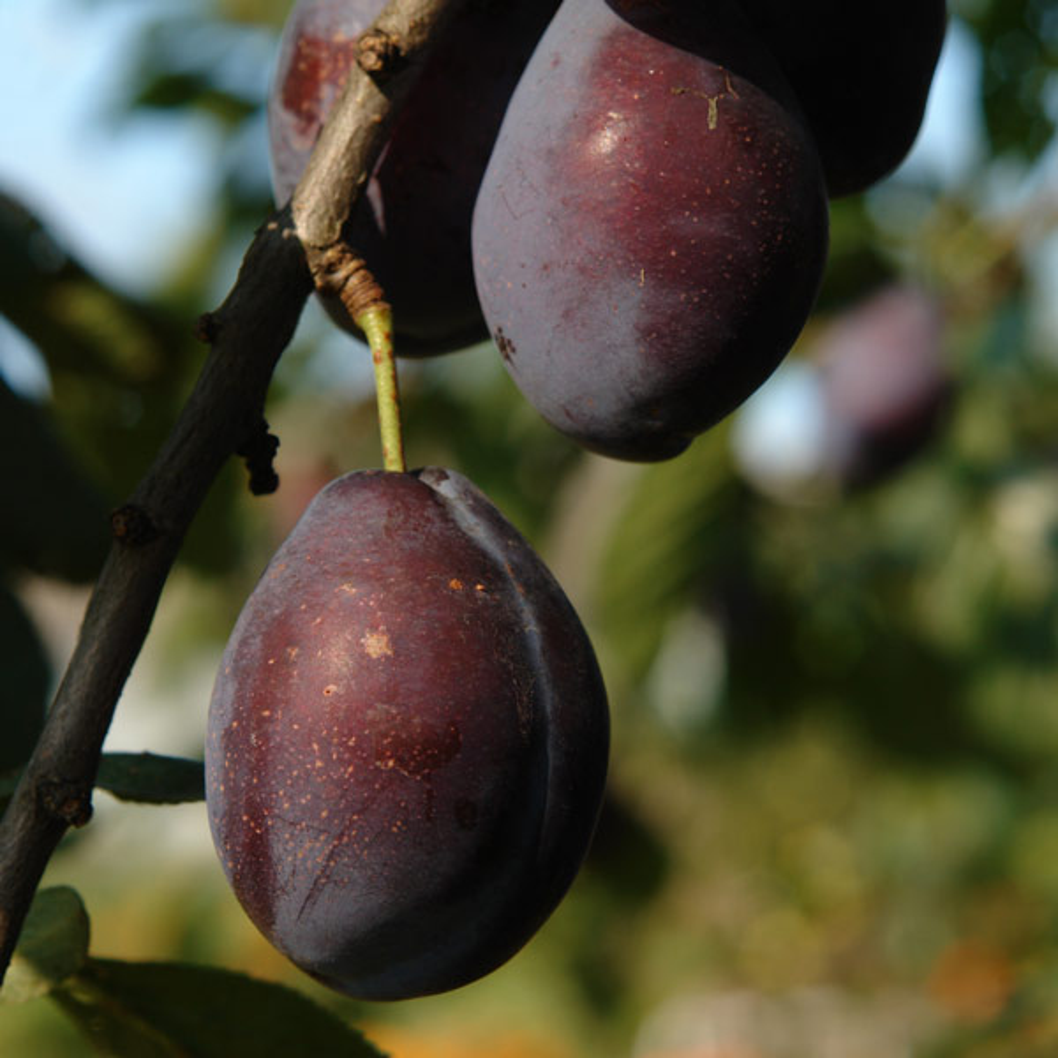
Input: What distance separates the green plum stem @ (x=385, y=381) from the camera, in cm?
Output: 20.1 centimetres
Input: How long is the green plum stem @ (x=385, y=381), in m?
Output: 0.016 metres
